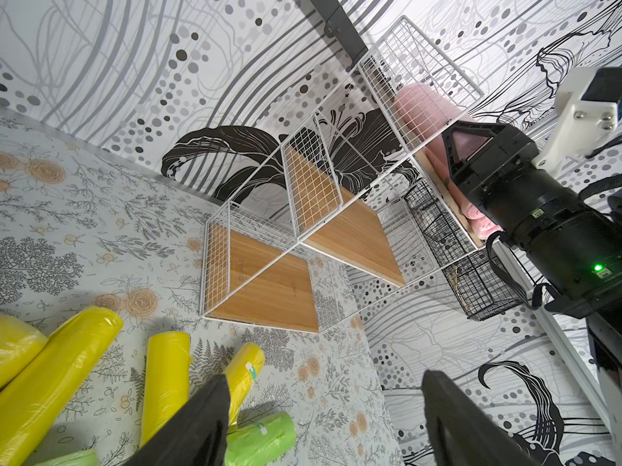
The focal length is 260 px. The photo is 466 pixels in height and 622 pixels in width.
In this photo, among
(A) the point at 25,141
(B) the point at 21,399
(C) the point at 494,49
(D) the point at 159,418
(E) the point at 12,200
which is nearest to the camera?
(B) the point at 21,399

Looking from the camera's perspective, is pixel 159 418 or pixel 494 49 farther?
pixel 494 49

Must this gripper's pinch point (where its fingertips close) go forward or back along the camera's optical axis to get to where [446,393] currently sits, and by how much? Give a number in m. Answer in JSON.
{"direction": "back", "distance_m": 0.018}

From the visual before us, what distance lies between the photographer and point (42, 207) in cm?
37.2

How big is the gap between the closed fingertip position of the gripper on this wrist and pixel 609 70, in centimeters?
30.8

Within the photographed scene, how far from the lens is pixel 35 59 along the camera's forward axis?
38.5cm

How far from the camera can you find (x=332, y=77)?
0.492 m

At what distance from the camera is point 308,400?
0.533m

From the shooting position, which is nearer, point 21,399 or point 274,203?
point 21,399

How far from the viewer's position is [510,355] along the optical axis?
0.616 meters

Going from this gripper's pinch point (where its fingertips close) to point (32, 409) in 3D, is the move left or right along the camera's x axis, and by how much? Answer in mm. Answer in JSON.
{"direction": "left", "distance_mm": 258}

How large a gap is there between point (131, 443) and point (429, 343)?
2.317 feet

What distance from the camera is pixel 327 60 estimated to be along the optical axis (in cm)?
46.6

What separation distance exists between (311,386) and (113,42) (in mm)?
649

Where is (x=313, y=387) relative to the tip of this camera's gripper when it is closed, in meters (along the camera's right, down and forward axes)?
(0.001, 0.258, 0.464)

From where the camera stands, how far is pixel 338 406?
58.4 cm

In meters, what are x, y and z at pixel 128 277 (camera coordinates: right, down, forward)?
(-0.272, 0.062, 0.407)

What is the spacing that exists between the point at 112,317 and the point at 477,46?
2.381ft

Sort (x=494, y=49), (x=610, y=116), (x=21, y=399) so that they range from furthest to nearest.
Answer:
(x=494, y=49) > (x=21, y=399) > (x=610, y=116)

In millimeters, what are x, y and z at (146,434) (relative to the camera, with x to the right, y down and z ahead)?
(-188, 216, 310)

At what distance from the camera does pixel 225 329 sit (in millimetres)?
479

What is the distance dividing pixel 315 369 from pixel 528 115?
0.807 meters

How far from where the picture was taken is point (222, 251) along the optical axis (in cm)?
48.3

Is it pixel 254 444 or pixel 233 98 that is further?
pixel 233 98

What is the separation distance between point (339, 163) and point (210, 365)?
1.623 feet

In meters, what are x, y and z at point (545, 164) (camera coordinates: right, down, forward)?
(0.213, -0.058, 0.227)

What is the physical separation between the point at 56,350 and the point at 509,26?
81.5 centimetres
